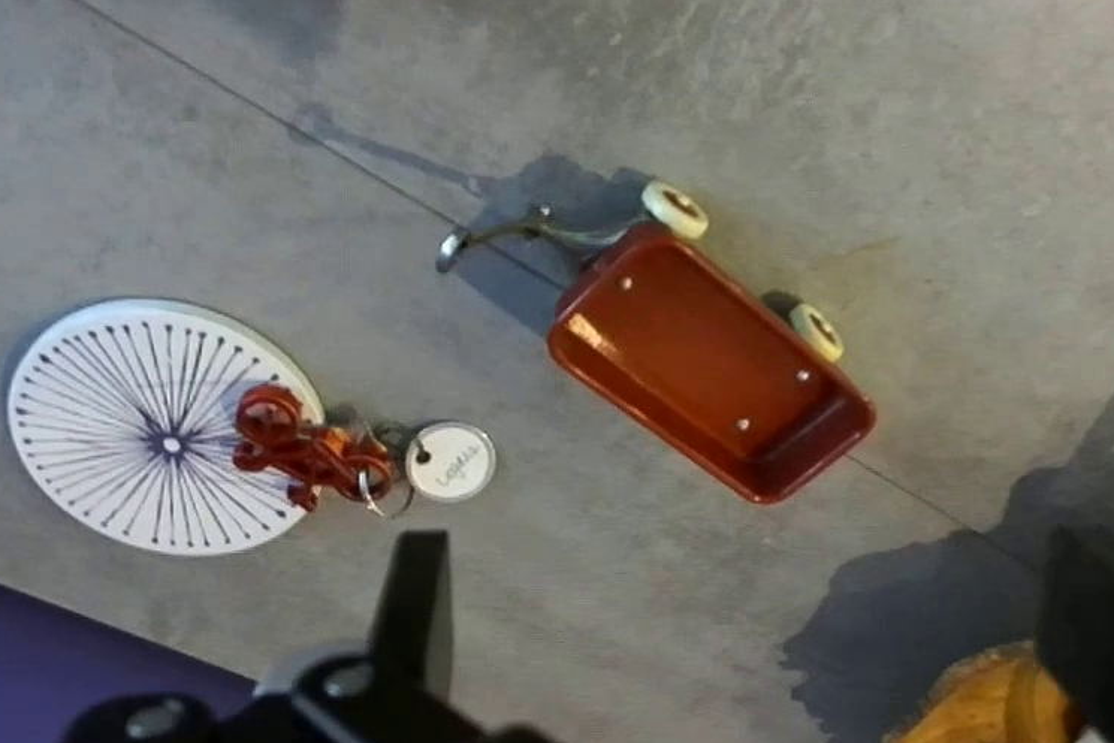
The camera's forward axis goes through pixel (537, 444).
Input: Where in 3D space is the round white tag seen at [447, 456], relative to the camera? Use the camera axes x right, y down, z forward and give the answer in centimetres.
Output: (-3.1, 0.4, 38.0)
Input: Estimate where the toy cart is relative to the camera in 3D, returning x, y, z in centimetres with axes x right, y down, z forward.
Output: (5.6, -2.2, 33.7)
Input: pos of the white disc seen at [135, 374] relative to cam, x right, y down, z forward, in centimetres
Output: (-12.9, -2.3, 35.2)
